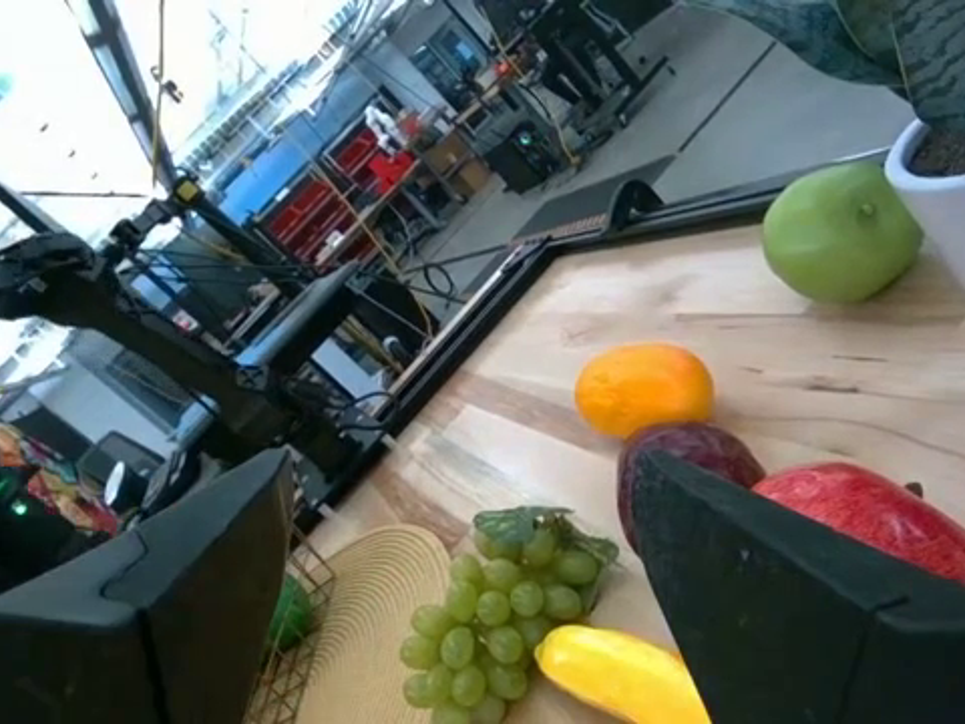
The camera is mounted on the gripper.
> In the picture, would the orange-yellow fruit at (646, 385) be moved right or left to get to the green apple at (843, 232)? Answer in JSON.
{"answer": "right"}
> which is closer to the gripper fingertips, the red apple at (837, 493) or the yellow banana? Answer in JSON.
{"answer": "red apple"}
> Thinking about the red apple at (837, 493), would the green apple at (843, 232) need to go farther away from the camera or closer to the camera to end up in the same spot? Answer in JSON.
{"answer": "closer"}
